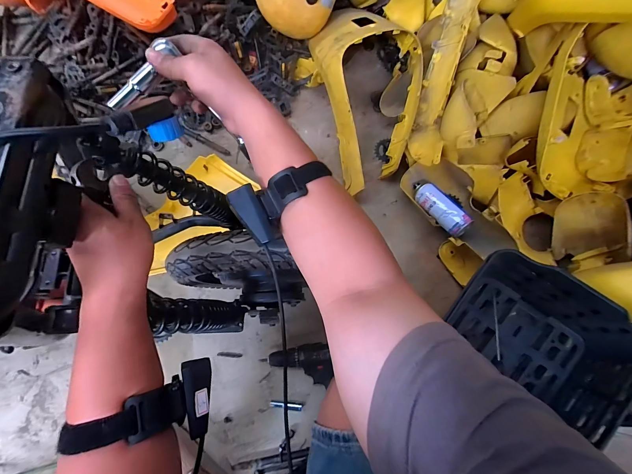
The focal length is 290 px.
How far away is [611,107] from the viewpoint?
2.666 ft

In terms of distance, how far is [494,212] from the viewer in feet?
2.426

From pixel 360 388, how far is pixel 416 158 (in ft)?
2.317

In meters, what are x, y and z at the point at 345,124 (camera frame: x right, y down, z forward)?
(0.082, -0.311, 0.793)

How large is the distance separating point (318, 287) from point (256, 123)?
0.194 meters

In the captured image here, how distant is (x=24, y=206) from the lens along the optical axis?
0.215 metres

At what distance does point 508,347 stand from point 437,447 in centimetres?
61.7

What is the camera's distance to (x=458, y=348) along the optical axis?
0.227 meters

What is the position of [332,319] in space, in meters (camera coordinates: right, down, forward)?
(0.017, 0.084, 0.295)

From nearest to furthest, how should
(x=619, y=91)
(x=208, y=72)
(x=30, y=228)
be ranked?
(x=30, y=228)
(x=208, y=72)
(x=619, y=91)

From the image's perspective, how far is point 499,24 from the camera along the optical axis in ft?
2.776

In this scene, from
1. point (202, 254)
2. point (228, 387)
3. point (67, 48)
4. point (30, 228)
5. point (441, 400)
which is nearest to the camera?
point (441, 400)

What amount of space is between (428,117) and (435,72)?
133mm

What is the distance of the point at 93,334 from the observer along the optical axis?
0.251m

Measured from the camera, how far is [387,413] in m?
0.210

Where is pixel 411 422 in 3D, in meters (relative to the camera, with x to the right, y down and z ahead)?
(0.065, 0.126, 0.196)

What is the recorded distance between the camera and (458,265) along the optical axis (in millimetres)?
800

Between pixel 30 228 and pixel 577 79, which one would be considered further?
pixel 577 79

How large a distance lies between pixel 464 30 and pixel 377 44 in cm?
34.1

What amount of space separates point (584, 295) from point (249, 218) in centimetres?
65.8

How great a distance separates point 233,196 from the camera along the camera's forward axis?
12.52 inches

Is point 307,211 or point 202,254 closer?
point 307,211

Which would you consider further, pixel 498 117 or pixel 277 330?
pixel 498 117
